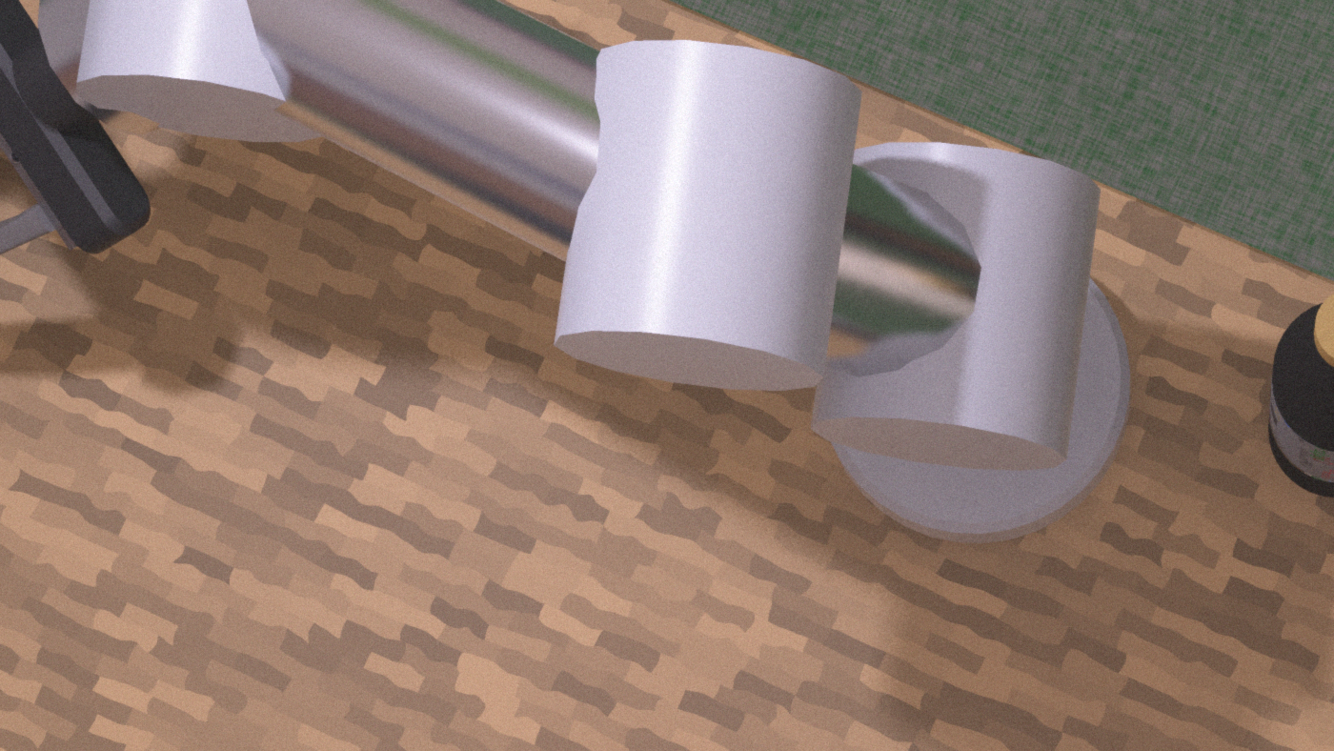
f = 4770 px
Is pixel 8,77 nearer than 5 metres to the camera or not? Return a boolean.
Answer:
true
Is pixel 1100,377 nearer than 1 metre to the camera or not? Return a boolean.
Answer:
false
Is pixel 5,561 nearer than 4.4 metres to the camera or not? Return a boolean.
Answer:
true
Is pixel 300,234 nearer than 1 metre to the camera or not? Return a boolean.
Answer:
false
Is pixel 975,177 nearer than 0.9 metres to the camera or not? Return a boolean.
Answer:
false
